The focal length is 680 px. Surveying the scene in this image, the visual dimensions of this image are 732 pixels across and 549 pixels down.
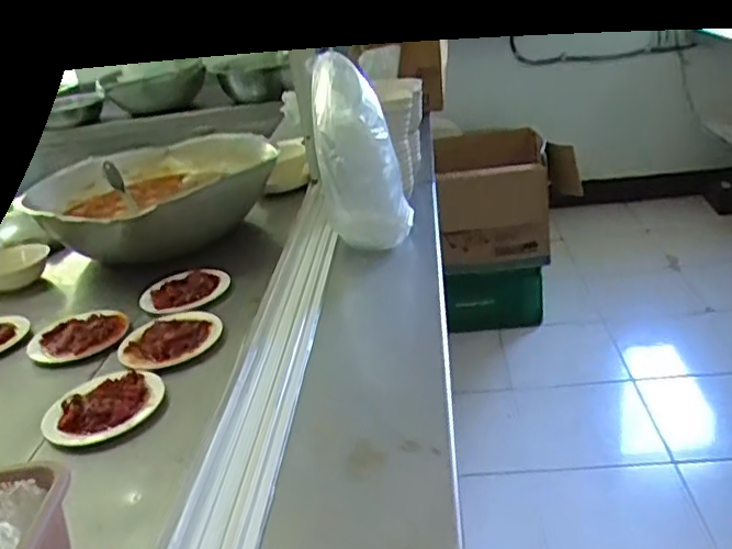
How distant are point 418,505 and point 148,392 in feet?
1.293

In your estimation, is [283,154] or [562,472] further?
[562,472]

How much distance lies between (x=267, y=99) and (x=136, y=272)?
1527mm

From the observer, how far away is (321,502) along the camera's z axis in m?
0.660

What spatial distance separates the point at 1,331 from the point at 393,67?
1.158 m

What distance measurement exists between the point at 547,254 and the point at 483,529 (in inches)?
48.19

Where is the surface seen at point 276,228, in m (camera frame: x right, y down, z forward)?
(-0.197, -0.100, 1.483)

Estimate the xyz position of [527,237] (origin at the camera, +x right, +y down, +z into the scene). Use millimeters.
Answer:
(576, -131, 2420)

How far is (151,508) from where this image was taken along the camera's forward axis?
0.692m

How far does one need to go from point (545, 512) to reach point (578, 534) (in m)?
0.100

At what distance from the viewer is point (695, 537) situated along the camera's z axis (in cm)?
168.4

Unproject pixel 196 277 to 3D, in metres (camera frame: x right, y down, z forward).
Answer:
(-0.289, 0.005, 1.161)

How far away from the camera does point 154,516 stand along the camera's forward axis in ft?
2.231

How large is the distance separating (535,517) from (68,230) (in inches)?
51.04

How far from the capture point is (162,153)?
1570 mm

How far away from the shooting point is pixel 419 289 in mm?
1190

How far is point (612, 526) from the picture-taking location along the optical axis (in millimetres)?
1716

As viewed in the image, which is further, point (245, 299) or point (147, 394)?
point (245, 299)

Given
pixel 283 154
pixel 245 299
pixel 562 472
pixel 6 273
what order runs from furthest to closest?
pixel 562 472 → pixel 283 154 → pixel 6 273 → pixel 245 299

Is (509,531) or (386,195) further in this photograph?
(509,531)

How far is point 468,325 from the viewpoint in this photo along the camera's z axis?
269.1 centimetres

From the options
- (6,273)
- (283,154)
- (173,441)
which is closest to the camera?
(173,441)

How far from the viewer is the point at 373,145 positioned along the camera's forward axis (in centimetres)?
103.4
